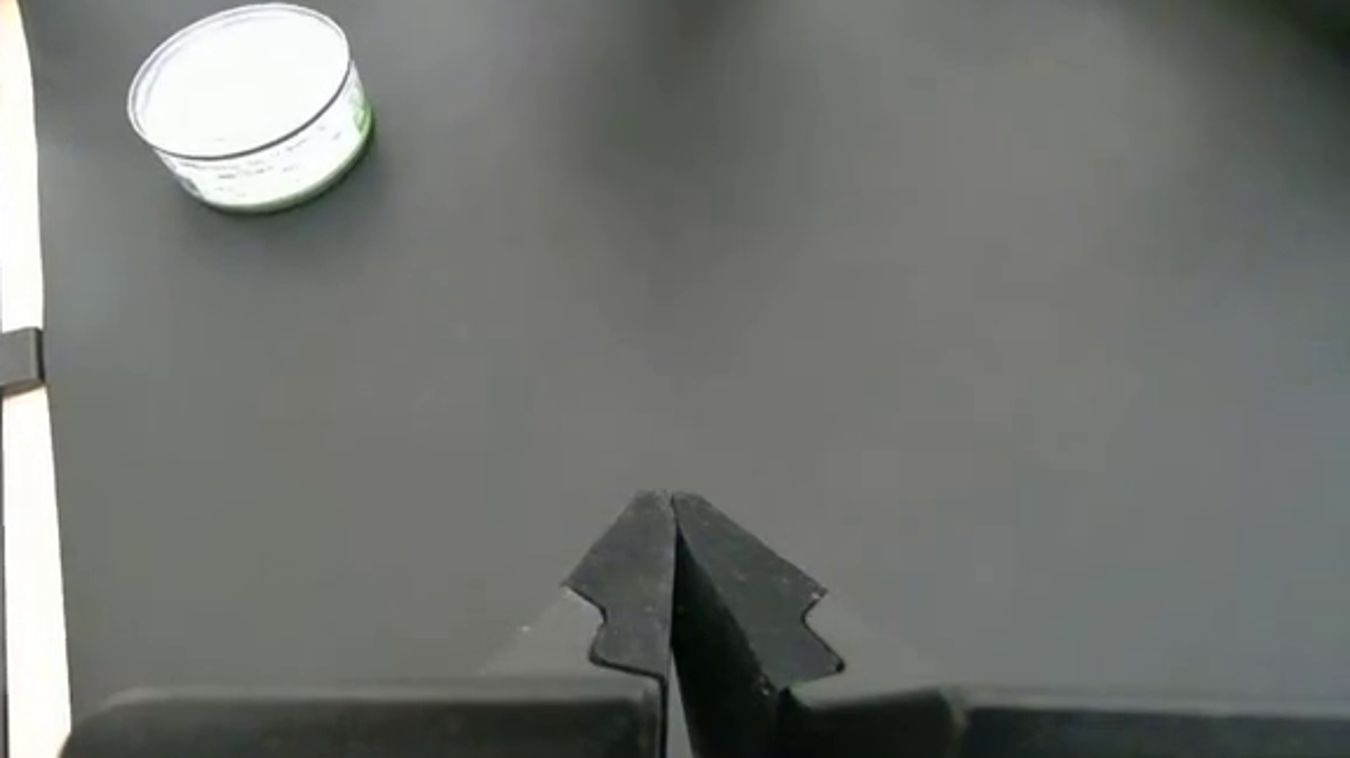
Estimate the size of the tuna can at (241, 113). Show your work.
Real size ≈ 7.9 cm
Edge pixels: (151, 145), (358, 73)
Size in the image = sqrt((358 - 151)^2 + (145 - 73)^2) = 219 px
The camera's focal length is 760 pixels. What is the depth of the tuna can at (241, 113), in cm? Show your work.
Distance = focal length * real size / size in the image = 760 * 7.9 / 219 = 27.4 cm
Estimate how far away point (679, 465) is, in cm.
23.7
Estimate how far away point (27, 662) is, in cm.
22.3
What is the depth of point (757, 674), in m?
0.07
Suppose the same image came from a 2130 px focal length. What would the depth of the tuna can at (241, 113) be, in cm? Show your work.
Distance = focal length * real size / size in the image = 2130 * 7.9 / 219 = 76.8 cm
